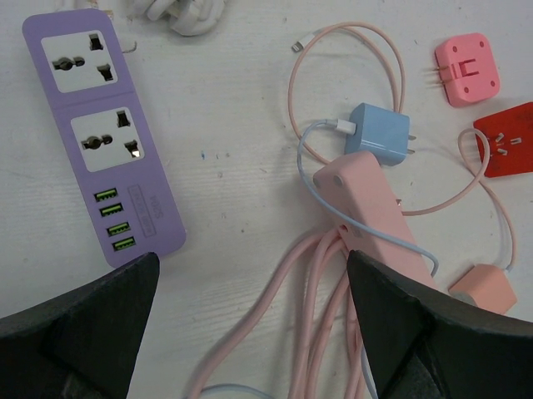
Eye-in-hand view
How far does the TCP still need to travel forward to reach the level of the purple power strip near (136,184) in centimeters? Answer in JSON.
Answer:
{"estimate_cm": 5.9}
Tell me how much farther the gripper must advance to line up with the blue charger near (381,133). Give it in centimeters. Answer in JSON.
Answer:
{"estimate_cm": 12.9}
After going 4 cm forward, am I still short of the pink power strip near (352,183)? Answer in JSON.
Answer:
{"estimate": true}
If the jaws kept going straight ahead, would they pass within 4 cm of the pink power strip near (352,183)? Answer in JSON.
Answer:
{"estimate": false}
